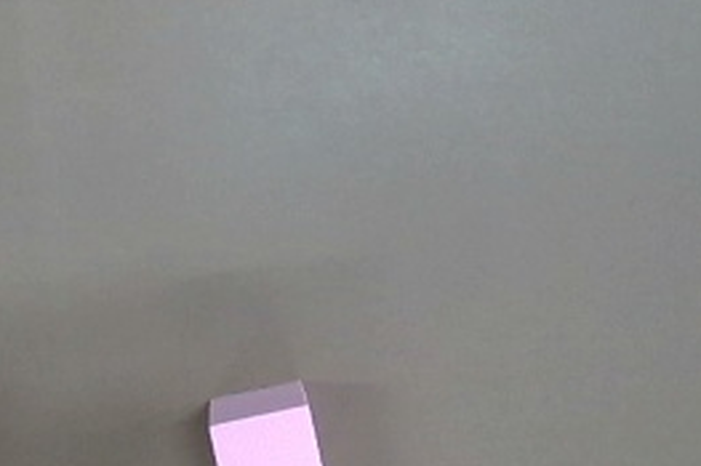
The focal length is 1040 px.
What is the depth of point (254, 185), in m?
0.659
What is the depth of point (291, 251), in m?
0.660
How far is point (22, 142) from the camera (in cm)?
66.0
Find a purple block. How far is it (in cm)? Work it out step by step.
Location: (259, 430)
Opposite edges: (216, 463), (315, 441)
Size in pixels = √((315 - 216)² + (463 - 441)²) = 101 px
True size ≈ 5.9 cm
Distance = focal length · true size / size in pixels = 1040 · 5.9 / 101 = 60.8 cm
